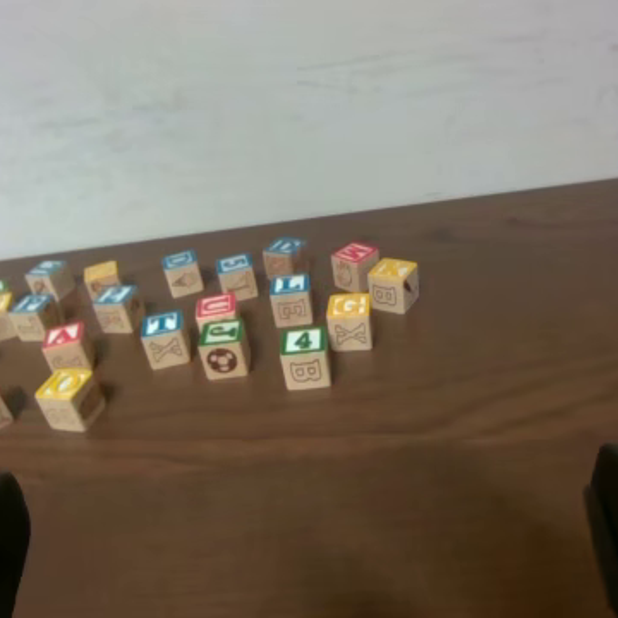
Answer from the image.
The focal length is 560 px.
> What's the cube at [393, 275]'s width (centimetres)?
Around 3.7cm across.
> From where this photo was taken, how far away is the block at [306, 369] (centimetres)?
Depth: 37.0cm.
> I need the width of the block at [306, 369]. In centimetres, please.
About 3.0cm, judging by the image.
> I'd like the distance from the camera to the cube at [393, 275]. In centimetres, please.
The cube at [393, 275] sits about 42.4cm away.
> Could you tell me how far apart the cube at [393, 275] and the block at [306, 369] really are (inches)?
Best guess: 4.3in.
